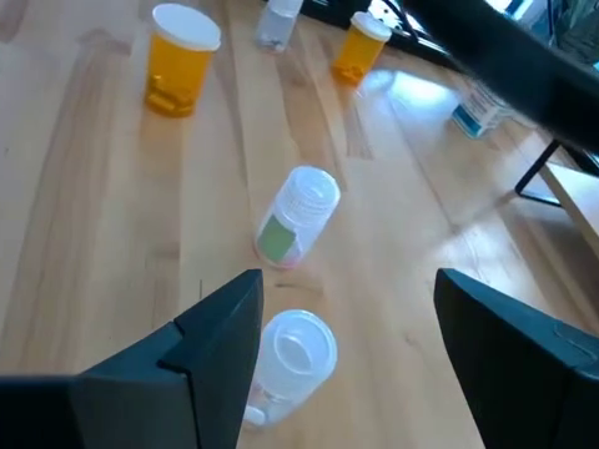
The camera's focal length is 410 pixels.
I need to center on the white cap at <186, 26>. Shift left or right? left
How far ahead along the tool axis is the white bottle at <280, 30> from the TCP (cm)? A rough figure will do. 39
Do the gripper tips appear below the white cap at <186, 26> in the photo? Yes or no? Yes.
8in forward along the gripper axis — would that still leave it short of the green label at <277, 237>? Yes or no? No.
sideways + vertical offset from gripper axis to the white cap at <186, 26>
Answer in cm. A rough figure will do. left by 11 / up by 9
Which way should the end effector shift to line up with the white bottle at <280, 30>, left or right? left
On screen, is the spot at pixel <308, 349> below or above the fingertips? Below.
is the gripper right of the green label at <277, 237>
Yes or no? Yes.
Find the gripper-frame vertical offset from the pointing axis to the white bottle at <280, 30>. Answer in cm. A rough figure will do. up by 10
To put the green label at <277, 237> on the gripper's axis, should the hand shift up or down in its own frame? down
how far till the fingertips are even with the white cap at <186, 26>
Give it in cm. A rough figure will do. 21
